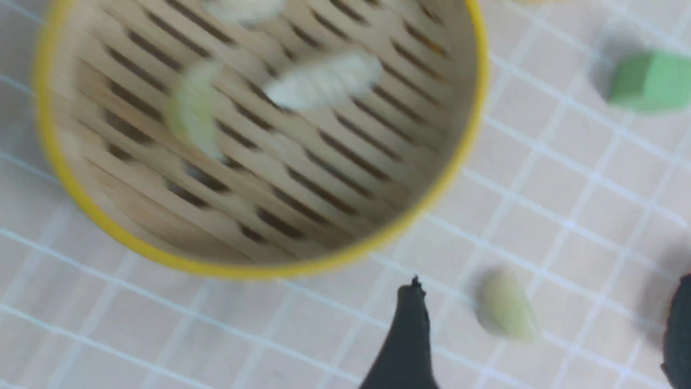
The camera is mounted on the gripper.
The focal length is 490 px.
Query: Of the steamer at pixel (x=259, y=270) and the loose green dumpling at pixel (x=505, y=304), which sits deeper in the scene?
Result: loose green dumpling
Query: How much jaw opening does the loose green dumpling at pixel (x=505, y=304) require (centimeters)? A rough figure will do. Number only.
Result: 4
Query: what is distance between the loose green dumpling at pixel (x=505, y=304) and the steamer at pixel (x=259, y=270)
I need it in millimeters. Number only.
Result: 170
